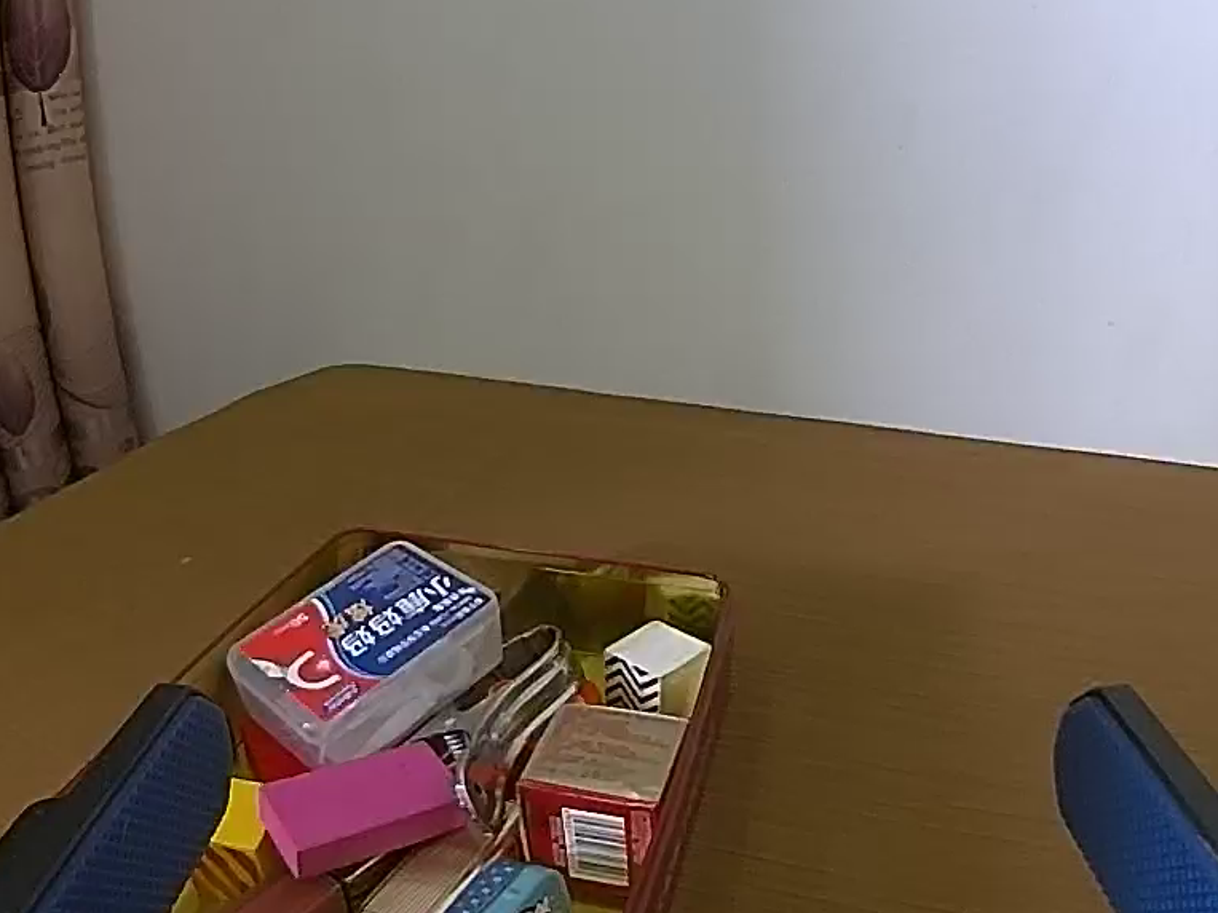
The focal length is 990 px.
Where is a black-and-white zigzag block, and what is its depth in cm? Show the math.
Pixel: (653, 666)
Opposite edges: (602, 654), (701, 679)
Size in the image = √((701 - 602)² + (679 - 654)²) = 102 px
Physical size ≈ 4.0 cm
Distance = focal length × physical size / size in the image = 990 × 4.0 / 102 = 38.8 cm
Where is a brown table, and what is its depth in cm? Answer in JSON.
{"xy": [1129, 602], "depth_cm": 45.0}
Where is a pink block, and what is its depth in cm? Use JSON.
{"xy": [358, 805], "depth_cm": 27.7}
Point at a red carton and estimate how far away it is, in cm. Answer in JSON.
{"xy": [602, 773], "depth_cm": 28.8}
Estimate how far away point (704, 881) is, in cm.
30.5
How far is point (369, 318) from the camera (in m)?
0.83
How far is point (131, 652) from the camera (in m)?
0.42
